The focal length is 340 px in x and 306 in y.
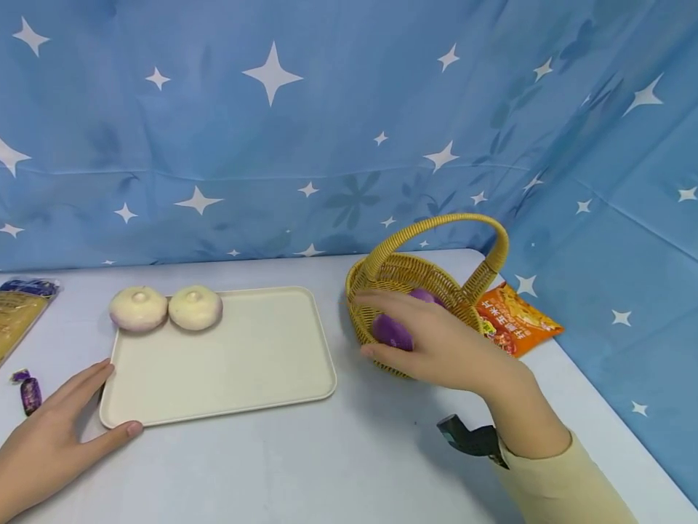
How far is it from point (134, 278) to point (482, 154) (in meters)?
0.64

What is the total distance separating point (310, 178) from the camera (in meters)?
0.49

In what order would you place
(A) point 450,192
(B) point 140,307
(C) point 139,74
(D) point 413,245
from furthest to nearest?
(D) point 413,245
(A) point 450,192
(B) point 140,307
(C) point 139,74

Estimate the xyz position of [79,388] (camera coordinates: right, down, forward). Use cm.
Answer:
(-31.7, 16.6, 37.3)

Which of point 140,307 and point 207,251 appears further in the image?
point 207,251

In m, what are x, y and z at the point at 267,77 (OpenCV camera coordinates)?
(-0.089, -0.225, 0.368)

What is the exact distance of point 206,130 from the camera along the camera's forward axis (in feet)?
1.31

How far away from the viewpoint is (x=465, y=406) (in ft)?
1.68

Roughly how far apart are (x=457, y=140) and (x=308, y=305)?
37.2 centimetres

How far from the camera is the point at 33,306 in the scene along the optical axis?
461mm

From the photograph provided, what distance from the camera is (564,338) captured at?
0.63m

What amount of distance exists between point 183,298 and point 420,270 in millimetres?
408

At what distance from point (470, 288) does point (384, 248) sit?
220mm

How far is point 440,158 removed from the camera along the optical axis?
0.56 m

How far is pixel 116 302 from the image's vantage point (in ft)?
1.48

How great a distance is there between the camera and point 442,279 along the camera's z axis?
2.035 feet

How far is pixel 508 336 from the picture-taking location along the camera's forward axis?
1.953 feet

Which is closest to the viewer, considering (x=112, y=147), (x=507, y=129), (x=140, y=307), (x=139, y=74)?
(x=139, y=74)

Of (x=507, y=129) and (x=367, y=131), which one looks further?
(x=507, y=129)

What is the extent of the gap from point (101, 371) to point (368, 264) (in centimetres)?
37.6

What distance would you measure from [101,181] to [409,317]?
0.44 metres

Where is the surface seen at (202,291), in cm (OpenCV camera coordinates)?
(-21.7, 4.8, 48.8)

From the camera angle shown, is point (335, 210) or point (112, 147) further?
point (335, 210)
